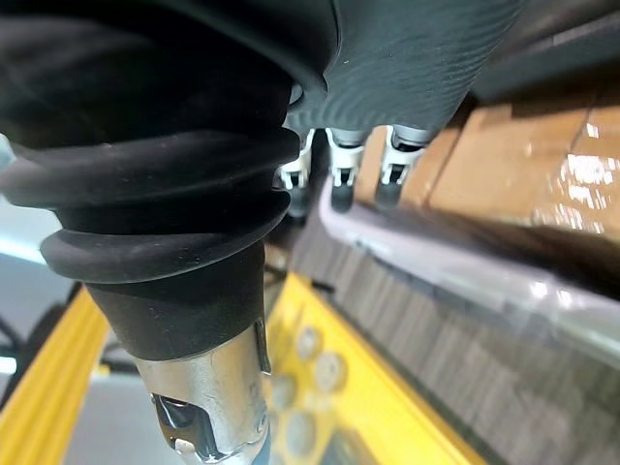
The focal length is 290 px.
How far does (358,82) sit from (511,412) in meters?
0.698

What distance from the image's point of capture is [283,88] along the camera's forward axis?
0.201 feet

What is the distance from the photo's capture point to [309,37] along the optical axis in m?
0.054

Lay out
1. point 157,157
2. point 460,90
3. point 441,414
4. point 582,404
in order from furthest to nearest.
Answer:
point 441,414 > point 582,404 > point 460,90 > point 157,157

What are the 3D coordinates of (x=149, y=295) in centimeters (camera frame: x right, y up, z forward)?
(-3.4, -1.2, 6.4)

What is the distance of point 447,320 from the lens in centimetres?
69.8

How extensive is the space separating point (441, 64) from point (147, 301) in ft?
0.298

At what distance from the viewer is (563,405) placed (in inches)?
19.07

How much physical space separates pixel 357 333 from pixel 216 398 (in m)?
0.882

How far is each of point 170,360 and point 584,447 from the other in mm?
673

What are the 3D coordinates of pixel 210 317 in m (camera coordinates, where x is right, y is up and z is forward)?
(-0.023, -0.018, 0.072)

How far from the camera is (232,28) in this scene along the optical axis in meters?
0.046

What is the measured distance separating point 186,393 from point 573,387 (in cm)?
66.2

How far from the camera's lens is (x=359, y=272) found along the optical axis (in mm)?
989

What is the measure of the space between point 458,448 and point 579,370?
242mm

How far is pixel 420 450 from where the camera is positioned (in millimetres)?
465

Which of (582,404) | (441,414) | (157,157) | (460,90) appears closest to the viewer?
(157,157)

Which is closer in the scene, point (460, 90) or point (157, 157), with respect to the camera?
point (157, 157)

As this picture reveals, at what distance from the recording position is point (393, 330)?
0.810m

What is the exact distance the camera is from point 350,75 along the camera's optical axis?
74 millimetres

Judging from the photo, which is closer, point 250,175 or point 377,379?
point 250,175

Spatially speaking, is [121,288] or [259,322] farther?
[259,322]

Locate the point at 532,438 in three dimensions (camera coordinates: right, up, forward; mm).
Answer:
(405, -343, 504)
